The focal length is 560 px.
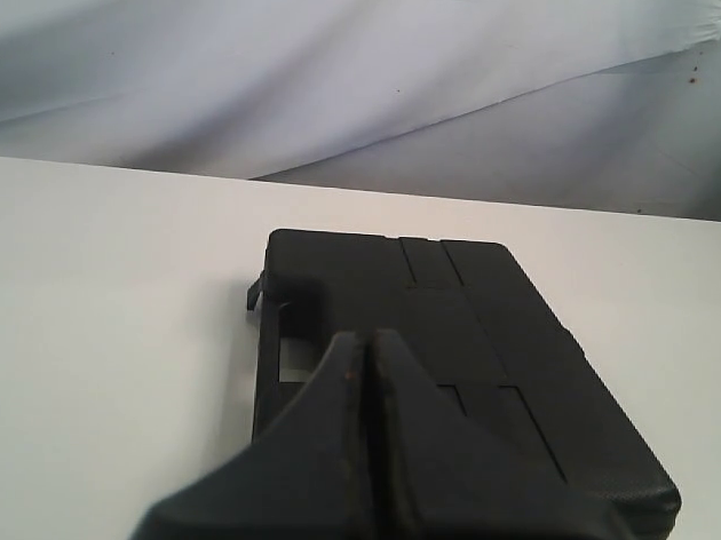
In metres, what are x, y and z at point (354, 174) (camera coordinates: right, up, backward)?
(-0.011, 0.174, -1.019)

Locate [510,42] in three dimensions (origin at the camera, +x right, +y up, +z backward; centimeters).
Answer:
(25.1, 38.0, -93.1)

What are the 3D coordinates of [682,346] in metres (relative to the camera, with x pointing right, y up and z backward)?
(0.287, -0.067, -0.510)

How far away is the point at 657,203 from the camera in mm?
1151

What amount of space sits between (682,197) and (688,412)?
0.861 metres

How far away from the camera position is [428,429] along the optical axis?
3.10 inches

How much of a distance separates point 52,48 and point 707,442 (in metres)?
0.940

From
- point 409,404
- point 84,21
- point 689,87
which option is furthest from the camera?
point 689,87

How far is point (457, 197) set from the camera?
107.5cm

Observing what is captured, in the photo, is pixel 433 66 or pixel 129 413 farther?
pixel 433 66

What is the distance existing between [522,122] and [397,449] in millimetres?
1023

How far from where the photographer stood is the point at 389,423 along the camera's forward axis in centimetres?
8.3

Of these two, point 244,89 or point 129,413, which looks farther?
point 244,89

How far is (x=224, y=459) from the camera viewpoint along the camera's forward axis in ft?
1.118

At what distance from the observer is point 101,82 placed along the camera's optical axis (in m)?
0.876

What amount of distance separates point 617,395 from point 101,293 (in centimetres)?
41.5

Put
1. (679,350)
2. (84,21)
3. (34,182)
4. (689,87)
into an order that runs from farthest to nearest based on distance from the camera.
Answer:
(689,87) > (84,21) > (34,182) > (679,350)

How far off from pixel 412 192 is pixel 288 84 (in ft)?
0.997

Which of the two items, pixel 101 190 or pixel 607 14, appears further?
pixel 607 14

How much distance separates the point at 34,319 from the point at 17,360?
0.149 ft

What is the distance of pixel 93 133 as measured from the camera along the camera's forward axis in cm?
91.2

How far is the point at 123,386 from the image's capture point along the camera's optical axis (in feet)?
1.245

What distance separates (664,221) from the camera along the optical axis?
762 mm
